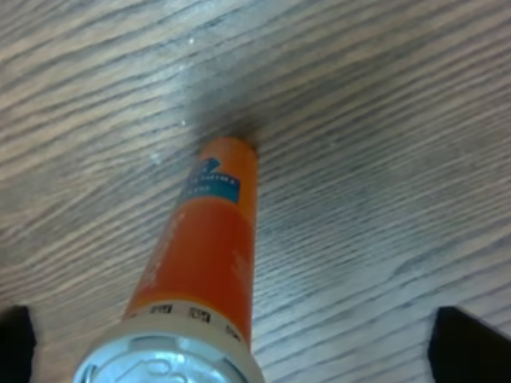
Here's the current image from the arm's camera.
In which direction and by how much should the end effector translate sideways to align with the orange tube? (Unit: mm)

left by 6

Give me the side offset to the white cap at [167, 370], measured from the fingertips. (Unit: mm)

left by 9

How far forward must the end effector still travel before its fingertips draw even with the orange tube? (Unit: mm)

8

